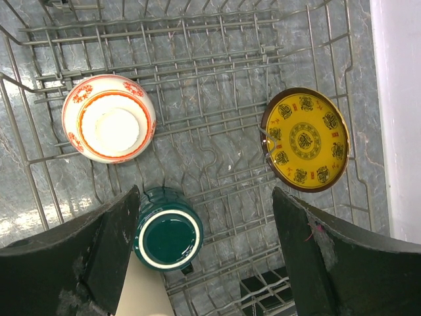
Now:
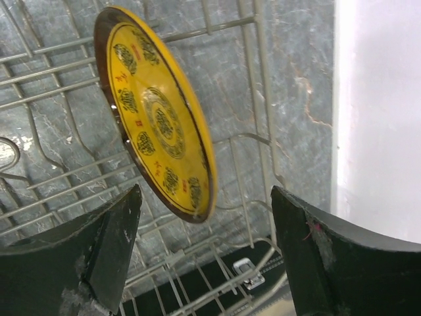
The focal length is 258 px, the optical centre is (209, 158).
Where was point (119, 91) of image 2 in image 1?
[270, 129]
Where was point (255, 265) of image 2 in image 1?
hidden
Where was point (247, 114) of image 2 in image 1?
hidden
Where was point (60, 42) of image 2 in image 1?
[244, 104]
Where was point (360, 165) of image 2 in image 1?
[409, 198]
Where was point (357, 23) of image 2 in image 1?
[393, 102]
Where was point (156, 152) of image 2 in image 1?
[290, 162]
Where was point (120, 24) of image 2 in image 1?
[293, 94]
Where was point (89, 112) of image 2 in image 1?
[250, 140]
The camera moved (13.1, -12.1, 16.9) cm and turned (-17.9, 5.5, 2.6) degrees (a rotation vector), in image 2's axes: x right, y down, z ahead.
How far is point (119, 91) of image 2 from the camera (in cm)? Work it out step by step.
Match in image 1: (270, 129)
Lens distortion: small
Without the rotation = (270, 129) rotated by (17.9, -5.5, -2.6) degrees = (245, 40)
Disparity in x = 245 − 119 = 126 px
Pixels from centre = 245 − 209 = 36 px
Depth = (focal length × move right − pixels from centre × move ahead) ÷ disparity = (258 × 13.1 − 36 × 16.9) ÷ 126 = (3379.8 − 608.4) ÷ 126 = 2771.4 ÷ 126 = 22.0 cm
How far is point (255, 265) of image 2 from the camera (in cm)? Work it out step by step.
Match in image 1: hidden, so can't triangulate
Depth ≈ 33.6 cm
